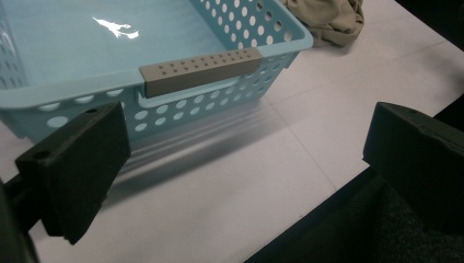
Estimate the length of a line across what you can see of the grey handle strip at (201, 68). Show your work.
Physical size ≈ 1.6 cm
Endpoints: (199, 56), (205, 83)
Size in pixels = √((205 - 199)² + (83 - 56)²) = 28 px
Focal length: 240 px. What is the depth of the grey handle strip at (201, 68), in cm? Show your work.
Distance = focal length · physical size / size in pixels = 240 · 1.6 / 28 = 13.7 cm
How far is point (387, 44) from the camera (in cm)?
43.5
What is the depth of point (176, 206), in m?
0.170
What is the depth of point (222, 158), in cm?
20.2
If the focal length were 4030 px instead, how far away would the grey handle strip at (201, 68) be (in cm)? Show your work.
Distance = focal length · physical size / size in pixels = 4030 · 1.6 / 28 = 230.3 cm
